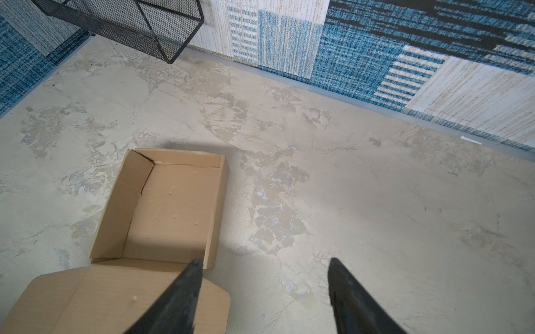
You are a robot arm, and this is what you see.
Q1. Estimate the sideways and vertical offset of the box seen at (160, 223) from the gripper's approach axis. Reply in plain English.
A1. The sideways and vertical offset from the gripper's axis to the box seen at (160, 223) is 16.7 centimetres to the left and 13.2 centimetres down.

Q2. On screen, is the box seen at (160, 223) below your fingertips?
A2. No.

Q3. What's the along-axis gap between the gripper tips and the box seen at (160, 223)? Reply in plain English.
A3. Measured along the approach axis, the fingertips are short of the box seen at (160, 223) by 17.5 centimetres.

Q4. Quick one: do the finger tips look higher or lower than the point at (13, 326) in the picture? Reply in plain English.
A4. In the picture, the finger tips appear higher than the point at (13, 326).

